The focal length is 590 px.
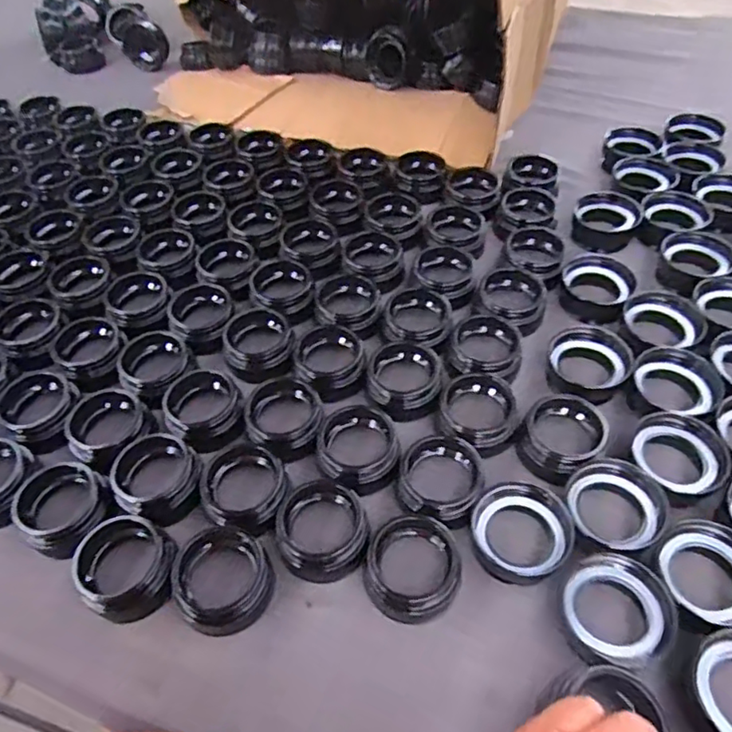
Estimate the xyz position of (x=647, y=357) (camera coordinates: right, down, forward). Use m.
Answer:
(0.238, -0.007, 0.499)

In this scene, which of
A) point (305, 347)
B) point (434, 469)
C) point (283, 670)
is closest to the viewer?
point (283, 670)

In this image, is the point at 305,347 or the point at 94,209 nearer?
the point at 305,347

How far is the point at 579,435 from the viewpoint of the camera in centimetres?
48.4

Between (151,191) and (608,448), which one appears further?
(151,191)

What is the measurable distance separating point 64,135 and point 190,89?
0.196m

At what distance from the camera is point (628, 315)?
0.543 metres

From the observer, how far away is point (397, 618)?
41.5 centimetres

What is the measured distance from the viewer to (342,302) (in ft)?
1.924

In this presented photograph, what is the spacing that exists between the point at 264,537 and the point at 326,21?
0.749 meters

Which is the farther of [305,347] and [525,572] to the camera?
[305,347]

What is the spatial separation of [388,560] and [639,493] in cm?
18.7

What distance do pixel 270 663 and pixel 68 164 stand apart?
0.678 metres

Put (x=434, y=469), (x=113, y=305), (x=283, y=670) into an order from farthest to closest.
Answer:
(x=113, y=305) → (x=434, y=469) → (x=283, y=670)

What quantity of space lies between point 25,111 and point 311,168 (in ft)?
1.545

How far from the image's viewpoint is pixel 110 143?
825mm

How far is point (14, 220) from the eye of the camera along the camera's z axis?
27.99 inches

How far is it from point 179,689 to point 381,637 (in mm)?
137

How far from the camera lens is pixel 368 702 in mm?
412

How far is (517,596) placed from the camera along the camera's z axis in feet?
1.328

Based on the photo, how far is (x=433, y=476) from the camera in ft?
1.532

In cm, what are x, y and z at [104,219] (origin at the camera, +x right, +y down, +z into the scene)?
(-31.3, -17.5, 70.8)

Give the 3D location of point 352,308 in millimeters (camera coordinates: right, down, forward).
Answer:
(-13, -57, 589)
